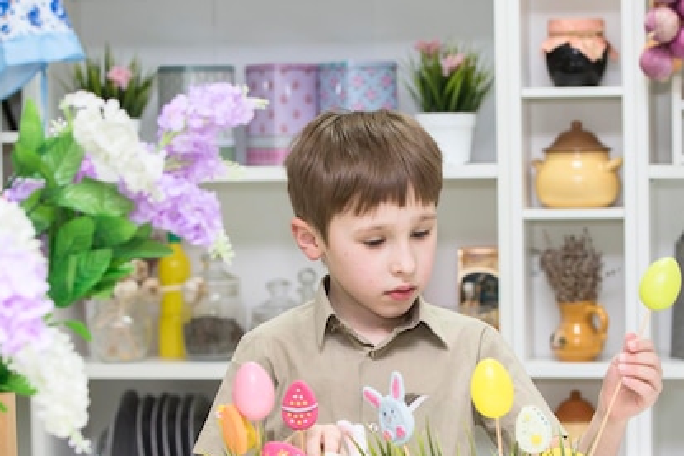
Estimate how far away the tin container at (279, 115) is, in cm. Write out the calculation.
Endpoints: (281, 63), (281, 165)
Physical span ≈ 19.6 cm
Span in pixels = 165 − 63 = 102 px
Focal length ≈ 1610 px
Distance from the camera = focal length × physical span ÷ span in pixels = 1610 × 19.6 ÷ 102 = 309.4 cm
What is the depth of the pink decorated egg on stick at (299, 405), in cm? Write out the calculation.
Endpoints: (299, 380), (299, 431)
Physical span ≈ 4.7 cm
Span in pixels = 431 − 380 = 51 px
Distance from the camera = focal length × physical span ÷ span in pixels = 1610 × 4.7 ÷ 51 = 148.4 cm
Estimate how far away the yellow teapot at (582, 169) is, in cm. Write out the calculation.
Endpoints: (532, 162), (621, 162)
Physical span ≈ 16.5 cm
Span in pixels = 621 − 532 = 89 px
Distance from the camera = focal length × physical span ÷ span in pixels = 1610 × 16.5 ÷ 89 = 298.5 cm
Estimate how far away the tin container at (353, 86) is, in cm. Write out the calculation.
Endpoints: (318, 86), (397, 85)
Physical span ≈ 15.0 cm
Span in pixels = √((397 − 318)² + (86 − 85)²) = 79 px
Distance from the camera = focal length × physical span ÷ span in pixels = 1610 × 15.0 ÷ 79 = 305.7 cm
